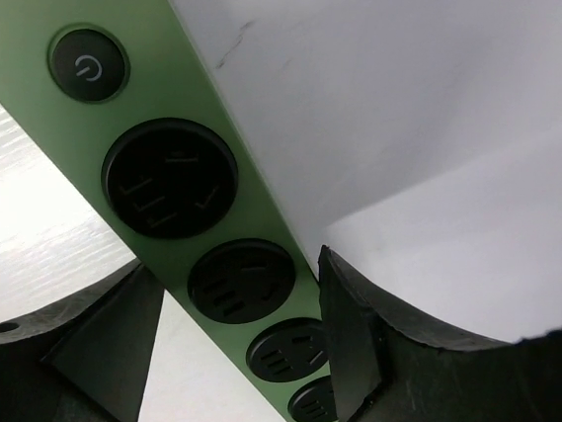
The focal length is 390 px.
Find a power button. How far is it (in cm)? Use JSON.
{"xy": [89, 72], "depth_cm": 8.7}
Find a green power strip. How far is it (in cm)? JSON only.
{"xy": [3, 23], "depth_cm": 7.9}
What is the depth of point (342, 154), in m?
0.145
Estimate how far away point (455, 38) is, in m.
0.127
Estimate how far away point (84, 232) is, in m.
0.145
